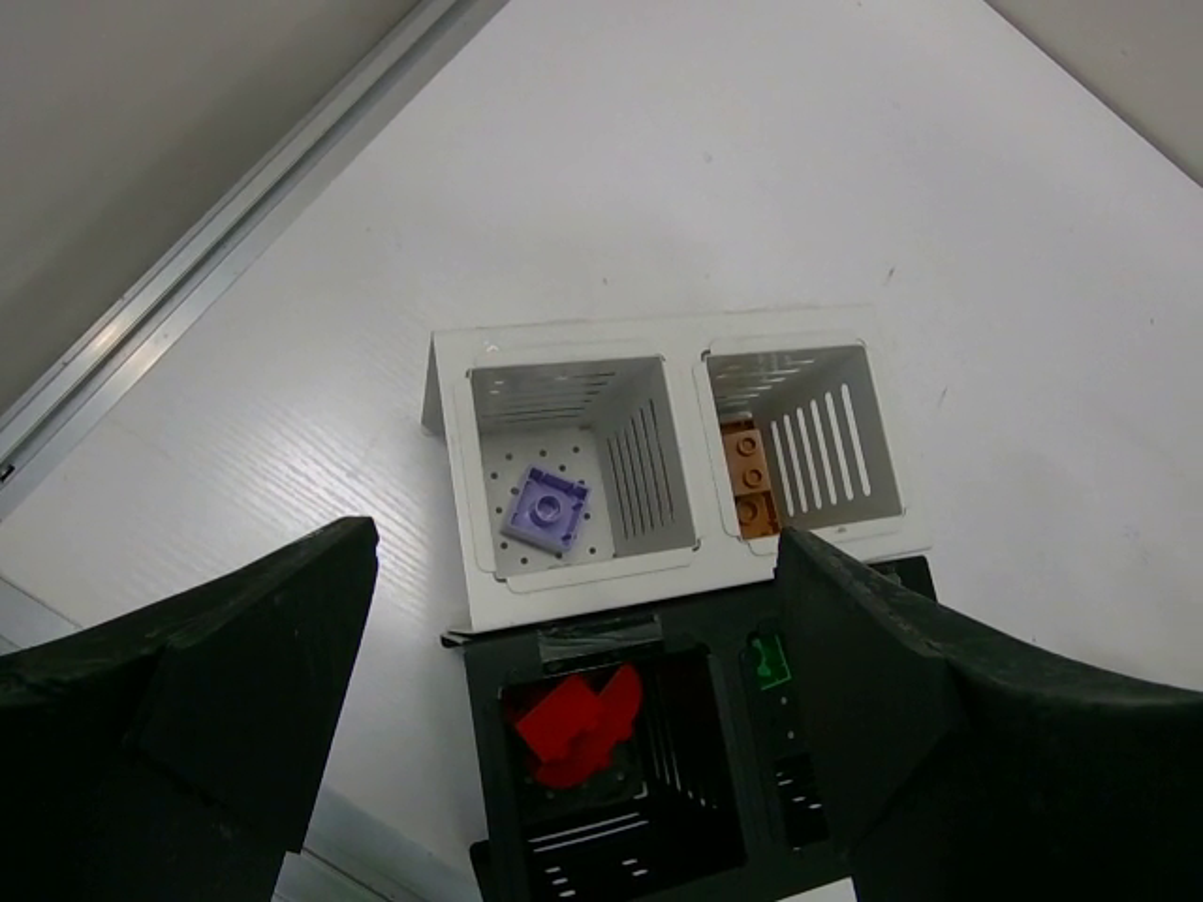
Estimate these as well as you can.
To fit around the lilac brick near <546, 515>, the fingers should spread 0.033 m.
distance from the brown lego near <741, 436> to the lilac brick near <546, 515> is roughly 0.104 m
